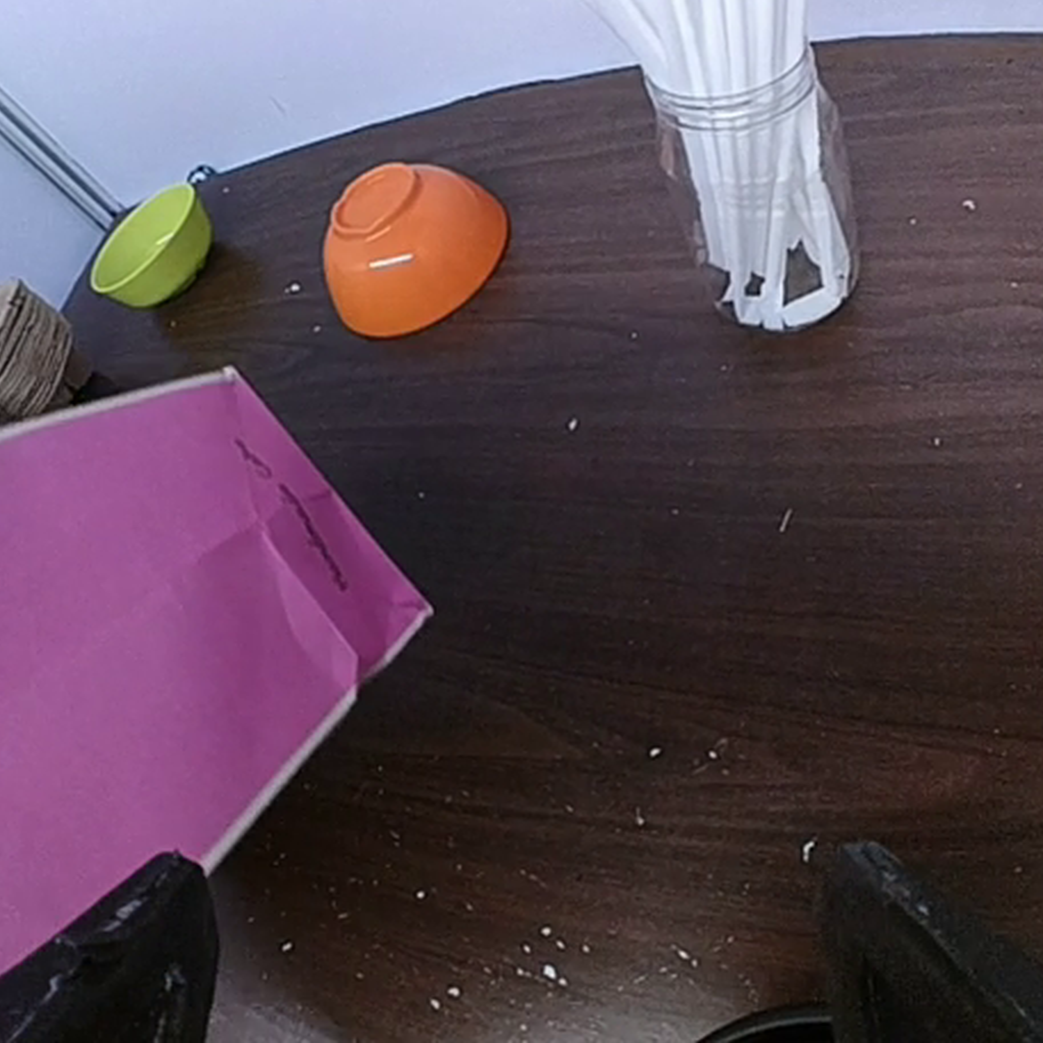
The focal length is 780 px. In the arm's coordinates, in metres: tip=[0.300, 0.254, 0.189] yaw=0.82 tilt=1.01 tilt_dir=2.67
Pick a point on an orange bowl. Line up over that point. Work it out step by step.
Orange bowl: at (418, 233)
Spot straight below the gripper: (732, 894)
Gap right in the picture ≈ -0.108 m
Gap up in the picture ≈ 0.324 m
Picture right, in the arm's axes = (cos(yaw), sin(yaw)) = (cos(0.82), sin(0.82)) = (0.682, 0.731)
Picture up, in the arm's axes = (-sin(yaw), cos(yaw)) = (-0.731, 0.682)
Move = gap right * picture right + gap up * picture up = -0.108 * (0.682, 0.731) + 0.324 * (-0.731, 0.682) = (-0.310, 0.142) m
Goal = tip + move = (0.300, 0.254) + (-0.310, 0.142) = (-0.010, 0.396) m
Distance to move = sqrt((-0.310)^2 + 0.142^2) = 0.341 m
Lined up before moving (within 0.02 m)? 0.341 >= 0.02, so no
